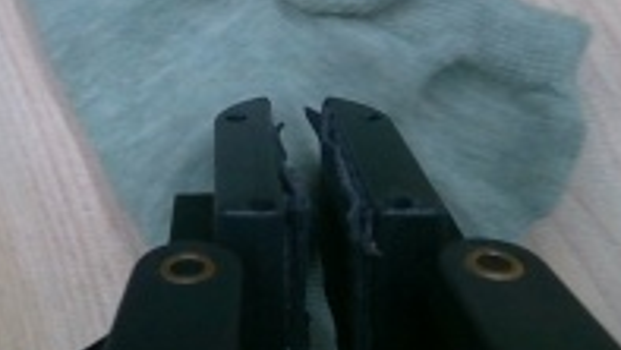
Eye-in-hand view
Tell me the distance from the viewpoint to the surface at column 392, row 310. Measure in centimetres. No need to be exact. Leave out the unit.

7

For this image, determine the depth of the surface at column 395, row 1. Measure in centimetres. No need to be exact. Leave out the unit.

11

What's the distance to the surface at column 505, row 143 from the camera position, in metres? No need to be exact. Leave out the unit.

0.10

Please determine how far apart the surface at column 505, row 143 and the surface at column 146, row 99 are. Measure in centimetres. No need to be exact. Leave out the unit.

6

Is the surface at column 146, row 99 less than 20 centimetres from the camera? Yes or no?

yes

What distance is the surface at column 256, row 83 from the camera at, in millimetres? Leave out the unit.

112

